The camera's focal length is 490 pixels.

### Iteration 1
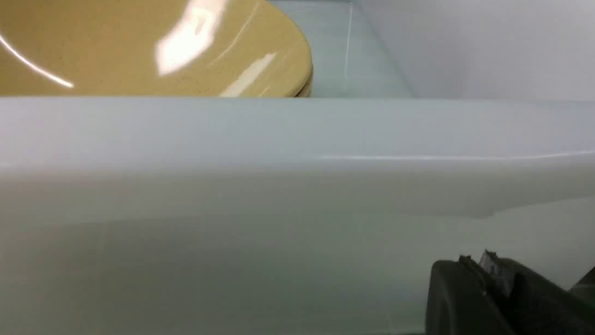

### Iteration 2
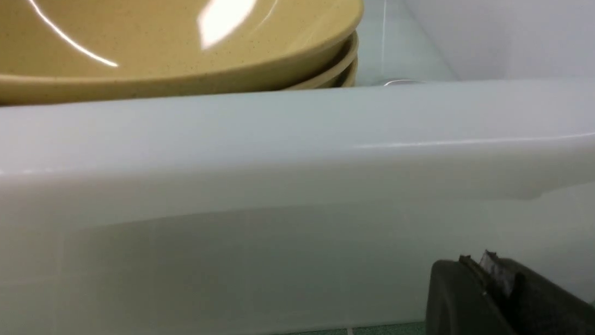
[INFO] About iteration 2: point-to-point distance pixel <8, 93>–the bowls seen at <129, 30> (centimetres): 18.4
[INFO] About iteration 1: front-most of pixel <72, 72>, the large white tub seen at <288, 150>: large white tub seen at <288, 150>
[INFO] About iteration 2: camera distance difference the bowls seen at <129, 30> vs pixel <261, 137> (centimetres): 20.2
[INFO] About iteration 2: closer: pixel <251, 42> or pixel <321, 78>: pixel <321, 78>
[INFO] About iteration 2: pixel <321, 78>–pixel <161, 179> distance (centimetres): 10.1
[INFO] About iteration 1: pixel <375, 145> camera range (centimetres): 12.7
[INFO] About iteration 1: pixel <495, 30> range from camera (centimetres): 33.3
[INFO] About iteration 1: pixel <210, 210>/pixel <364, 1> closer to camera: pixel <210, 210>
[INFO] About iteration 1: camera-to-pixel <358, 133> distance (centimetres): 13.0
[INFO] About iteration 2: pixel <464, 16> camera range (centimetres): 41.8
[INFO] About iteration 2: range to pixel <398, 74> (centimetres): 44.9
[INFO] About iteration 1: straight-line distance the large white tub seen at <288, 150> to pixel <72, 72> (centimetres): 23.9
